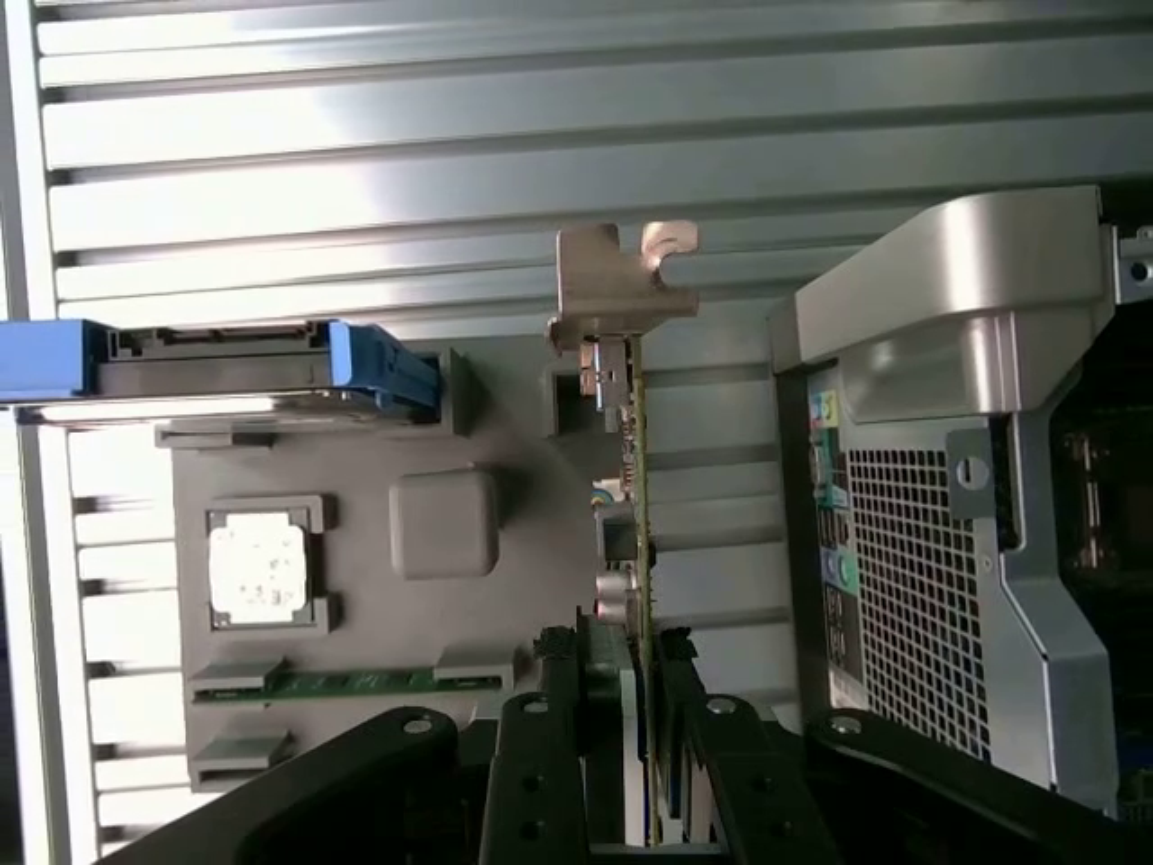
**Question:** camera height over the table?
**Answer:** 0.344 m.

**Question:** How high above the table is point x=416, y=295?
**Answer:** 0.000 m.

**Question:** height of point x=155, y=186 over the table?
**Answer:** 0.000 m.

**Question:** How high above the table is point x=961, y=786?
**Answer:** 0.256 m.

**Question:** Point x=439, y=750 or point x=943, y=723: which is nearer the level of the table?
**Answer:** Point x=943, y=723.

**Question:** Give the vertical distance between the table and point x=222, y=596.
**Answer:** 0.023 m.

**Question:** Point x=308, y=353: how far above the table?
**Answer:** 0.156 m.

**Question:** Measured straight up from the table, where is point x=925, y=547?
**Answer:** 0.112 m.

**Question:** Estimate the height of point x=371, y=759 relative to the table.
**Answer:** 0.250 m.

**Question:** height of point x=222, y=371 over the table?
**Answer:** 0.156 m.

